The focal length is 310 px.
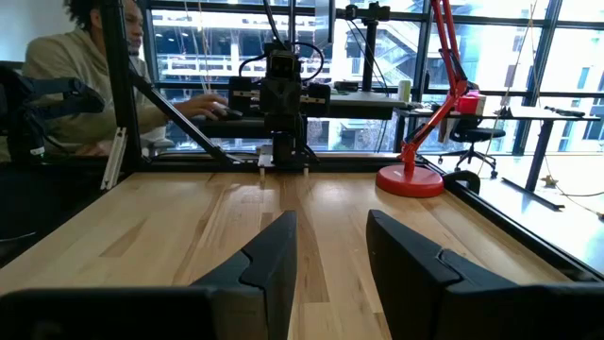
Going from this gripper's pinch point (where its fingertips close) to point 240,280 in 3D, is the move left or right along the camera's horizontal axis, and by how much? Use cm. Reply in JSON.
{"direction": "left", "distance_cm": 2.4}

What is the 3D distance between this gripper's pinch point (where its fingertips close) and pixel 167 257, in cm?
38.0

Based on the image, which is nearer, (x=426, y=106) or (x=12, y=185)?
(x=12, y=185)

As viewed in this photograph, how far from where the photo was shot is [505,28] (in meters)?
3.520

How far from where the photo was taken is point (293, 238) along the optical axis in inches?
3.42

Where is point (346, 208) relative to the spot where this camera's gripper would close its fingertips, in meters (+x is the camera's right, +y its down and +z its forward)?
(0.062, 0.052, 0.473)

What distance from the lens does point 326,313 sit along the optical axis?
1.096 feet

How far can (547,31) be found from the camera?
11.637 feet

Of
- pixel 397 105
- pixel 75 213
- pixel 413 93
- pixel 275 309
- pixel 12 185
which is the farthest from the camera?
pixel 413 93

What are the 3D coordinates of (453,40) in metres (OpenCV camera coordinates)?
(0.307, -0.276, 0.648)

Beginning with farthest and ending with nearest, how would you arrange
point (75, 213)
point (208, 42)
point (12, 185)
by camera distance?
point (208, 42), point (12, 185), point (75, 213)

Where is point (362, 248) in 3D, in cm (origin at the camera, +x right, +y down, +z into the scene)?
(8.1, 11.5, 45.4)

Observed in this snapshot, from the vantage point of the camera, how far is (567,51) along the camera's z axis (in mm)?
3635

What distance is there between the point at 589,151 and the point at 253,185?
4859mm

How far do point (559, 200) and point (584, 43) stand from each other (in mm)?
2216

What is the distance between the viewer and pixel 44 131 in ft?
2.301

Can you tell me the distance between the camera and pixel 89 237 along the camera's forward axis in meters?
0.453

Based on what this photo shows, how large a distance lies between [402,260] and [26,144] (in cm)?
91.1

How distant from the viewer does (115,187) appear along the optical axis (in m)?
0.634

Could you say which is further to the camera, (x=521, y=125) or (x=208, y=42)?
(x=521, y=125)

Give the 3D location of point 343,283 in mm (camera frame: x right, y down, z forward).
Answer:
(44, 140, 380)

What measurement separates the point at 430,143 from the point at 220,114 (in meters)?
3.182

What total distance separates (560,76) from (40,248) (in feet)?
16.161

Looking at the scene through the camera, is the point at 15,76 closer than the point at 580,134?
Yes

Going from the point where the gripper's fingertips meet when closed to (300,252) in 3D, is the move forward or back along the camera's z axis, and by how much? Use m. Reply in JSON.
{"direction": "forward", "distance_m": 0.331}

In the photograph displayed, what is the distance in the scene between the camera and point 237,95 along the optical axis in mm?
564

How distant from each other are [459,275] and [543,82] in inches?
187.59
